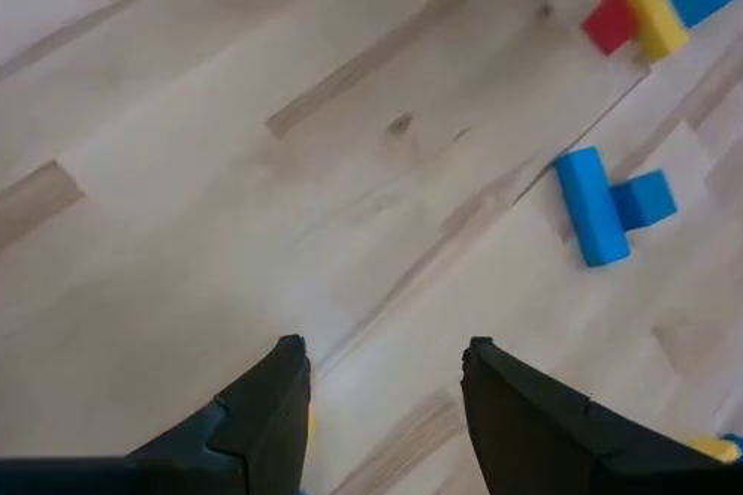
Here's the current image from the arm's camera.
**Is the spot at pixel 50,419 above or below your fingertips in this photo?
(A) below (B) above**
(A)

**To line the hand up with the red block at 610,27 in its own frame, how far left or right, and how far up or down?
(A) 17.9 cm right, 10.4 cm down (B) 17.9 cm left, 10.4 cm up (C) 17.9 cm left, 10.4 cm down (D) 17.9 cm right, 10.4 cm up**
(D)

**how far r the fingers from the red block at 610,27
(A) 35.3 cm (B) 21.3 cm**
(A)

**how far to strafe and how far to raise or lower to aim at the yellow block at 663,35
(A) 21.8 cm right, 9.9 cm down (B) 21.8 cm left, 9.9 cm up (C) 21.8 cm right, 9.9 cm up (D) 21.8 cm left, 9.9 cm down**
(C)

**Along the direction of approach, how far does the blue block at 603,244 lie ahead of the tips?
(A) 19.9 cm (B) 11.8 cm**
(A)

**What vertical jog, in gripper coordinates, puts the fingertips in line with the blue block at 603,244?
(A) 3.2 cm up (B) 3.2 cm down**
(B)

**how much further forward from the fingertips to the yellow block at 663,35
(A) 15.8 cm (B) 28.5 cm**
(B)

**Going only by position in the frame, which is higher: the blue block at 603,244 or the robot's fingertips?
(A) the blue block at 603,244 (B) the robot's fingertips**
(A)

